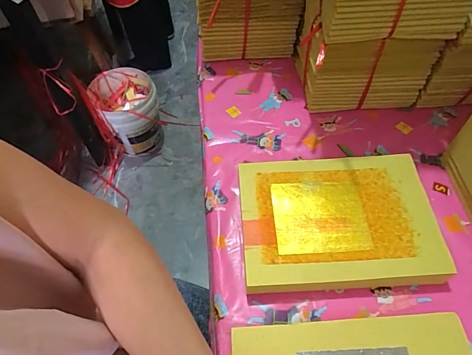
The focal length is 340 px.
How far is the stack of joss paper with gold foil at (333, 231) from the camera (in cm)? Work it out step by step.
Edge pixels: (241, 230), (436, 218)
True size ≈ 23.7 cm
Size in pixels = √((436 - 241)² + (230 - 218)²) = 195 px
Depth = focal length · true size / size in pixels = 340 · 23.7 / 195 = 41.3 cm
